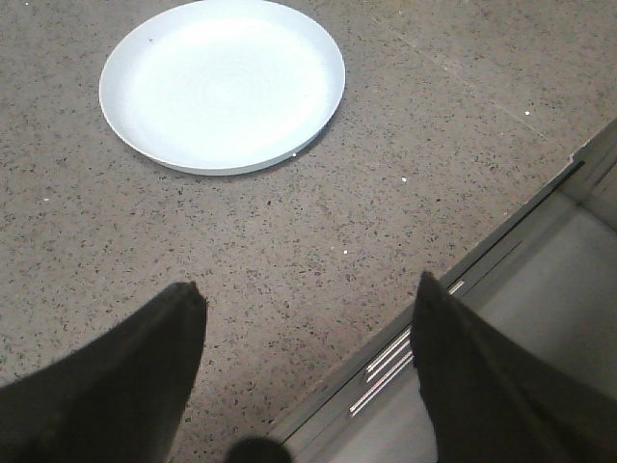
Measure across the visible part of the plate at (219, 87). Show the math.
Real size ≈ 18.3 cm
Edge pixels: (99, 87), (343, 87)
Apparent size = 343 − 99 = 244 px
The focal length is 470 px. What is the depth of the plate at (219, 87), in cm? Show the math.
Depth = focal length × real size ÷ apparent size = 470 × 18.3 ÷ 244 = 35.2 cm
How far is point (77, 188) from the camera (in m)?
0.329
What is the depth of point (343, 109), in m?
0.369
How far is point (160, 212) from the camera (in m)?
0.318
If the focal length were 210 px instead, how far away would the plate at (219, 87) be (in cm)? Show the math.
Depth = focal length × real size ÷ apparent size = 210 × 18.3 ÷ 244 = 15.8 cm
